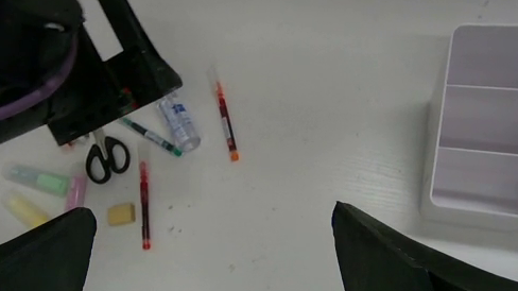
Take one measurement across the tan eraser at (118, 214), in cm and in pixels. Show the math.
Physical size ≈ 3.7 cm
Edge pixels: (107, 214), (135, 214)
Size in pixels = 135 - 107 = 28 px
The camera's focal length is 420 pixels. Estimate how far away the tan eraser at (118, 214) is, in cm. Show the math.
Depth = focal length · physical size / size in pixels = 420 · 3.7 / 28 = 55.5 cm
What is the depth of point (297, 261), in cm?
46.0
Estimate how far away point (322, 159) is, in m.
0.491
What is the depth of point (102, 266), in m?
0.520
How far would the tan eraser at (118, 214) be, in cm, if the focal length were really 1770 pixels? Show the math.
Depth = focal length · physical size / size in pixels = 1770 · 3.7 / 28 = 233.9 cm
